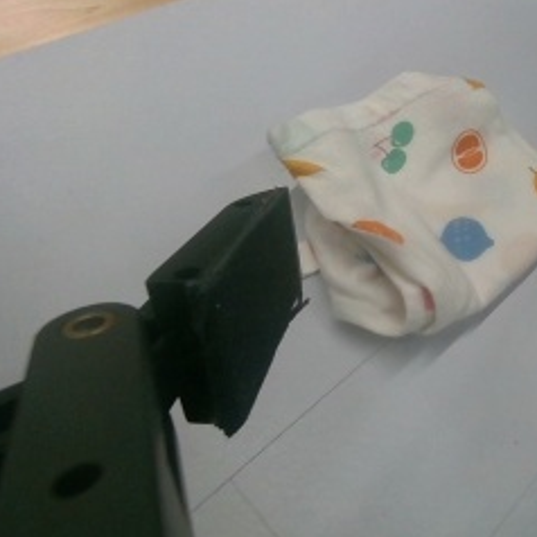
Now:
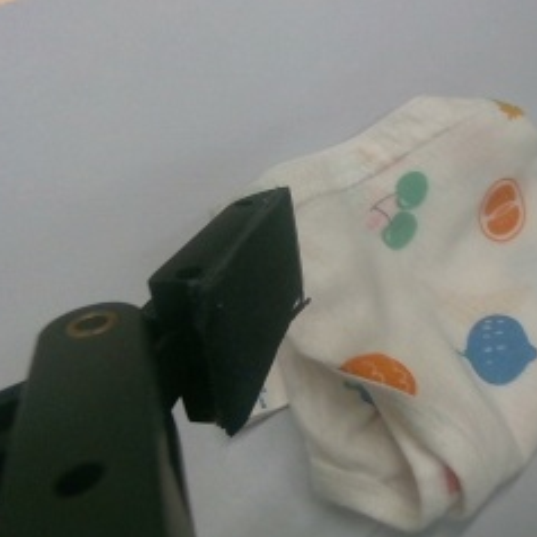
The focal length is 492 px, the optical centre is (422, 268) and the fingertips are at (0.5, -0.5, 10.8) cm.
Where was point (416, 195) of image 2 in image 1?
[405, 137]
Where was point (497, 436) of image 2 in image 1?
[461, 281]
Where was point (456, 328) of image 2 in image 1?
[434, 224]
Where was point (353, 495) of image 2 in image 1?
[360, 316]
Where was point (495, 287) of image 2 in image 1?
[463, 201]
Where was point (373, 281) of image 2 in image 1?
[375, 186]
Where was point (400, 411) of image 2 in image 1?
[392, 255]
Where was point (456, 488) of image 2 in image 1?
[430, 305]
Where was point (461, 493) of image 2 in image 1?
[433, 308]
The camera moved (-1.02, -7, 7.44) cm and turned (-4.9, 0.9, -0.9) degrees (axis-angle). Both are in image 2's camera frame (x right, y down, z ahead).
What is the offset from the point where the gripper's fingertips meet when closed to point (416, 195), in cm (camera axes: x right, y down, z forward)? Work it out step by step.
Same point in image 1: (405, 137)
Lens distortion: small
With the camera's turn undone = (405, 137) rotated by (4.9, -0.9, 0.9) degrees = (399, 90)
Shift in y = 90 - 195 = -105 px
Pixels from centre = 90 - 268 = -178 px
Depth = (focal length * move down - pixels from centre * move ahead) / shift = (492 * (-7) - (-178) * 7.44) / (-105) = (-3444 - (-1324.32)) / (-105) = -2119.68 / (-105) = 20.2 cm
Right of the camera = (x - centre x) * depth / focal length = (416 - 422) * 20.2 / 492 = -0.2 cm
Down from the camera = (y - centre y) * depth / focal length = (195 - 268) * 20.2 / 492 = -3.0 cm
From the fingertips = (right, down, depth) - fingertips = (-0.2, -3.0, 20.2) - (0.5, -0.5, 10.8) = (-0.7, -2.5, 9.4) cm
Between the fingers? no
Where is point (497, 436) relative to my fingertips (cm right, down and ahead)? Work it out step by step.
Same point in image 1: (461, 281)
Lens distortion: small
With the camera's turn undone = (461, 281) rotated by (4.9, -0.9, 0.9) degrees = (453, 239)
Shift in y = 239 - 436 = -197 px
Pixels from centre = 239 - 268 = -29 px
Depth = (focal length * move down - pixels from centre * move ahead) / shift = (492 * (-7) - (-29) * 7.44) / (-197) = (-3444 - (-215.76)) / (-197) = -3228.24 / (-197) = 16.4 cm
Right of the camera = (x - centre x) * depth / focal length = (497 - 422) * 16.4 / 492 = 2.5 cm
Down from the camera = (y - centre y) * depth / focal length = (436 - 268) * 16.4 / 492 = 5.6 cm
From the fingertips = (right, down, depth) - fingertips = (2.5, 5.6, 16.4) - (0.5, -0.5, 10.8) = (2.0, 6.1, 5.6) cm
Between the fingers? no
